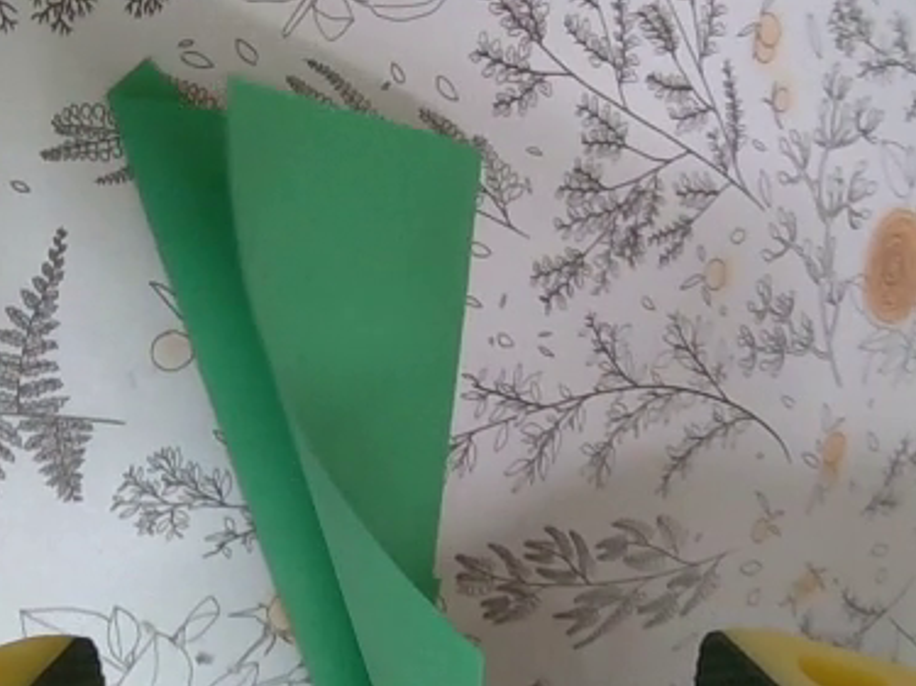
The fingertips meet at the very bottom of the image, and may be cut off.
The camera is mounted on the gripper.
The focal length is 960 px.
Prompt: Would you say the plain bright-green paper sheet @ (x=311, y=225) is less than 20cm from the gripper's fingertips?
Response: yes

